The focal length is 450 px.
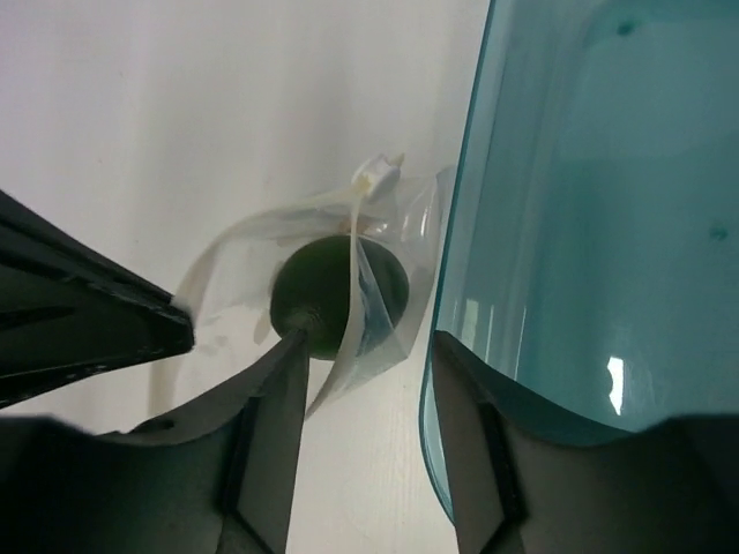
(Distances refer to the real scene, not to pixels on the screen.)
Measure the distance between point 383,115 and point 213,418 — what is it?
11.54 inches

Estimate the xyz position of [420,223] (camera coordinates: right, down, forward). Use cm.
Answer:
(3.2, -4.1, 31.4)

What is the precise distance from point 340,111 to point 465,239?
0.14 m

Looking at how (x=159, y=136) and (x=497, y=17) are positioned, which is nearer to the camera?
(x=497, y=17)

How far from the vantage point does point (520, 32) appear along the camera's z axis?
11.47 inches

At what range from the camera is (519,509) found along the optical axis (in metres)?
0.06

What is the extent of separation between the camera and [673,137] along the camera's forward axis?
0.25m

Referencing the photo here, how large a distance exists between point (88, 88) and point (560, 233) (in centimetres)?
49.6

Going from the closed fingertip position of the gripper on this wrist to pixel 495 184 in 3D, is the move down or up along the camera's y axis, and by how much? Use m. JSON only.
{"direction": "up", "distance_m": 0.083}

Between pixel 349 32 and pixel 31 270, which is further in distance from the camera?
pixel 349 32

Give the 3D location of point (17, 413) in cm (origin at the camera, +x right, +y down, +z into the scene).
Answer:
(-39.1, 14.5, 49.1)

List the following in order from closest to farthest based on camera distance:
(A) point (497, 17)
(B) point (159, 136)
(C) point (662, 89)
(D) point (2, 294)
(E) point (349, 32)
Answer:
(D) point (2, 294) → (C) point (662, 89) → (A) point (497, 17) → (E) point (349, 32) → (B) point (159, 136)

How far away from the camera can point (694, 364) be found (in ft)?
0.80

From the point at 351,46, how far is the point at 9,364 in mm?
311

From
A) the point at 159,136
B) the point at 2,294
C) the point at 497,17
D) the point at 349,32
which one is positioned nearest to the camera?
the point at 2,294

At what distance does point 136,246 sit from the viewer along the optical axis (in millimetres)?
429

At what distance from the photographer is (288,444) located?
0.12m

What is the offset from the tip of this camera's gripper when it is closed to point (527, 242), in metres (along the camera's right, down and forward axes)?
(0.098, -0.044, 0.135)

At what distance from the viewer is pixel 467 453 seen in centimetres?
9.6

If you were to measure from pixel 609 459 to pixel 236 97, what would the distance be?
0.41 m

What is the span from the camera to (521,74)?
11.43 inches

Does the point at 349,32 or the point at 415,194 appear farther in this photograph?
the point at 349,32

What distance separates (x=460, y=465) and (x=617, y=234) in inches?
8.35

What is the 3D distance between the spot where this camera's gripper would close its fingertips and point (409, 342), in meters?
0.16

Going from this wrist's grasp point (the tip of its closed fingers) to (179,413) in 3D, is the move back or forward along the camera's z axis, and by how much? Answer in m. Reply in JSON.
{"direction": "back", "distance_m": 0.067}

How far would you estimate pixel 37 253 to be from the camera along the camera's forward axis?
4.58 inches

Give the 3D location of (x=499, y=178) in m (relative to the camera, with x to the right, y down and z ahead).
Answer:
(0.081, -0.067, 0.293)
